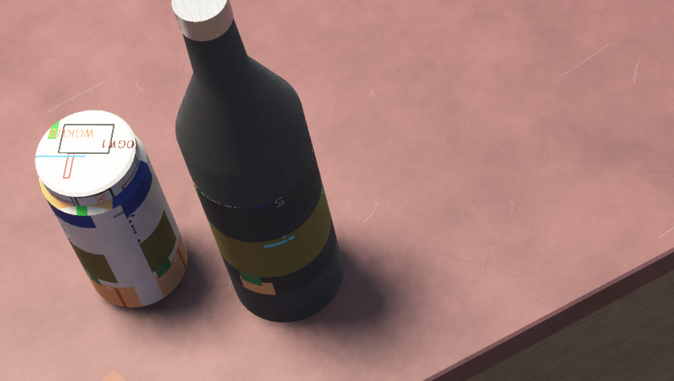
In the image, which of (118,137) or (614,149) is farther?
(614,149)

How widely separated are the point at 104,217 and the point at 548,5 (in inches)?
15.30

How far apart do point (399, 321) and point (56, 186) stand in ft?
0.810

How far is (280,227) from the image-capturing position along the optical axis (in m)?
0.992

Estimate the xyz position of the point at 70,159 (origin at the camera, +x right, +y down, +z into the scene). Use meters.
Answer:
(-0.164, -0.019, 1.003)

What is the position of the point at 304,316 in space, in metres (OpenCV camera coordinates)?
(-0.022, 0.084, 1.090)

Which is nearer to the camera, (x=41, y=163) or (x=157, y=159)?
(x=41, y=163)

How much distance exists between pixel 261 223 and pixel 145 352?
0.543 ft

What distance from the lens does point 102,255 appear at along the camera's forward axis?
104.6cm

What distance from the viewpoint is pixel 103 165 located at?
39.28 inches

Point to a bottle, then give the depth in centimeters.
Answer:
(254, 171), 93.5 centimeters

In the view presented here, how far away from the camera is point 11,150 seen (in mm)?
1197

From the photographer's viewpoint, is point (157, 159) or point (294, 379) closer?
point (294, 379)

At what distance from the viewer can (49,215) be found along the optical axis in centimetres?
116.3

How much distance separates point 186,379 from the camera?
42.54 inches

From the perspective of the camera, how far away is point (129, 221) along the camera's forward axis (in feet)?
3.358

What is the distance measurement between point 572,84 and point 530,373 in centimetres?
61.7

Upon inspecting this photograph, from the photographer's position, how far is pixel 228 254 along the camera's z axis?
1034mm
